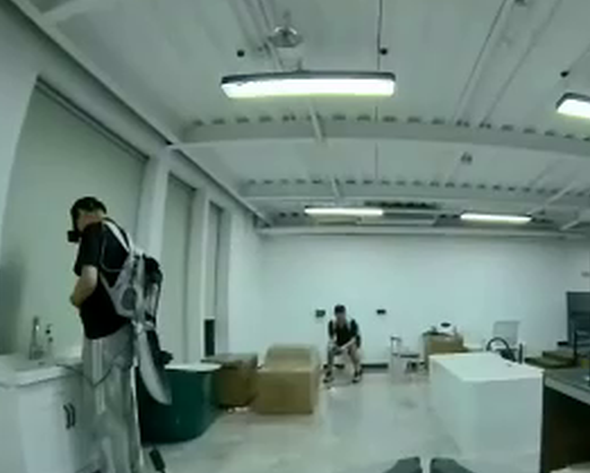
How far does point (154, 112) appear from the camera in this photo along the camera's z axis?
132.50 inches

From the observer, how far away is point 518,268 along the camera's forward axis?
4.71m

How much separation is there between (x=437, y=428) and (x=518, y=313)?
3.06 metres

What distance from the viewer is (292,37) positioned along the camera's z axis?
6.503 ft

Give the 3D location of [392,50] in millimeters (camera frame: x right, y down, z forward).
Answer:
(654, -1443, 2442)

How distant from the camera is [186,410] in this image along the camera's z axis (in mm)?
2905

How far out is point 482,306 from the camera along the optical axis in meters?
4.76

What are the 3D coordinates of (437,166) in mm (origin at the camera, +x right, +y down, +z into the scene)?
(1845, -995, 4306)

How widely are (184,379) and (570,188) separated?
5.52 m

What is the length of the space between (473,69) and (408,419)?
335.8cm

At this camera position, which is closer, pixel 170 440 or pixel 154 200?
pixel 170 440

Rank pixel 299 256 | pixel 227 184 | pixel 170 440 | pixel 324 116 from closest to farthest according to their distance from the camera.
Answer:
pixel 170 440
pixel 324 116
pixel 227 184
pixel 299 256

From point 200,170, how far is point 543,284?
549.8 cm

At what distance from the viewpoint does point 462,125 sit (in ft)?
10.74

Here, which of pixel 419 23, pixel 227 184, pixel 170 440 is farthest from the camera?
pixel 227 184

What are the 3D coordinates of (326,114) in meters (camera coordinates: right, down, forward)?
(0.279, -1.247, 3.497)

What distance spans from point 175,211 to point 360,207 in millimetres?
2659

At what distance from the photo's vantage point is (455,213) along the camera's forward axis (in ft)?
16.11

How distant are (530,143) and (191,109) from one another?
3.58 meters

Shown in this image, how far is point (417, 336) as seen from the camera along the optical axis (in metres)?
4.99

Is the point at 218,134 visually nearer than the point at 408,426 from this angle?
No

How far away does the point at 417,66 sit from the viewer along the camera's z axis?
2567mm

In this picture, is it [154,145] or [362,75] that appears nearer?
[362,75]
